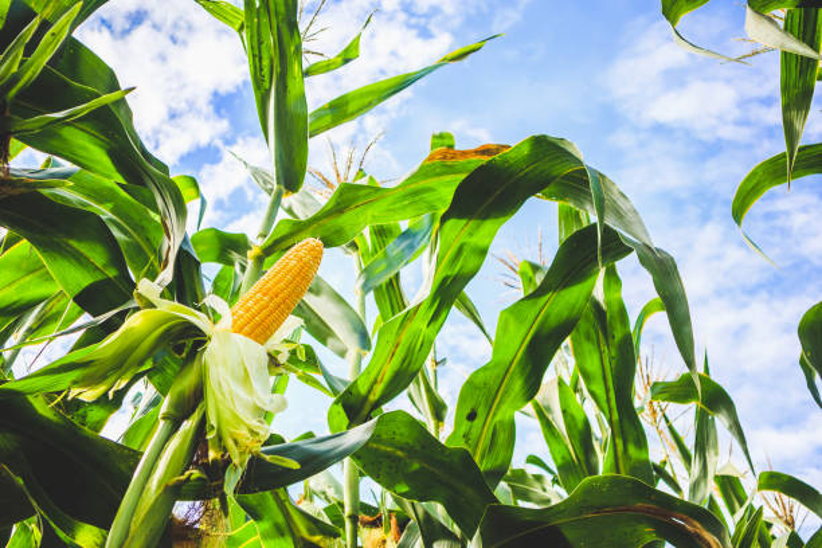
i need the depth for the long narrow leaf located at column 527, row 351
Approximately 0.849 metres
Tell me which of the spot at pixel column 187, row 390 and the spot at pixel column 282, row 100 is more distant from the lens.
The spot at pixel column 282, row 100
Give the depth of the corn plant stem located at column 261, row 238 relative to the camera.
Approximately 0.832 metres
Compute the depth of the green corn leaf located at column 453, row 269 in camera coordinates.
Approximately 0.824 metres
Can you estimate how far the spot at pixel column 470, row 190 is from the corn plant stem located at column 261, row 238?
Approximately 0.242 metres
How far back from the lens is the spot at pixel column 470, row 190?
Approximately 0.823 metres
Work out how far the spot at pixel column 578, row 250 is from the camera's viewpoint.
Approximately 0.841 metres
